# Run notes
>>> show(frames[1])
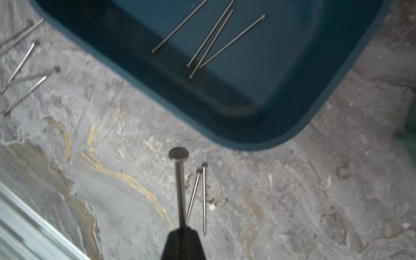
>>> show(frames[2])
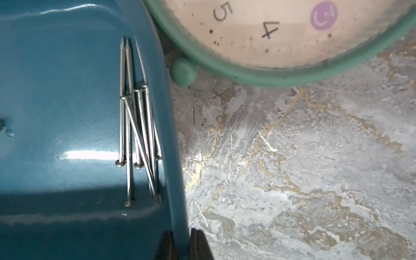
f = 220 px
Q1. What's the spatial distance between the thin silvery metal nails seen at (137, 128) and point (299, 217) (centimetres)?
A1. 12.9

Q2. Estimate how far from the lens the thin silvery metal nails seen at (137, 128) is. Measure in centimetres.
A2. 13.5

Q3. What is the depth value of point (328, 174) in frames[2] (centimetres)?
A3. 15.4

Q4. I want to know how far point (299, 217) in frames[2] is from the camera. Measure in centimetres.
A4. 16.6

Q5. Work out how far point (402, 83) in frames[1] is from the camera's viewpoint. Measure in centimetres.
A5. 21.0

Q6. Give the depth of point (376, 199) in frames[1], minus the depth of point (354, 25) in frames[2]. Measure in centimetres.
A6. 13.5

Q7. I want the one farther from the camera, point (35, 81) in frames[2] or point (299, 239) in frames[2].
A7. point (299, 239) in frames[2]

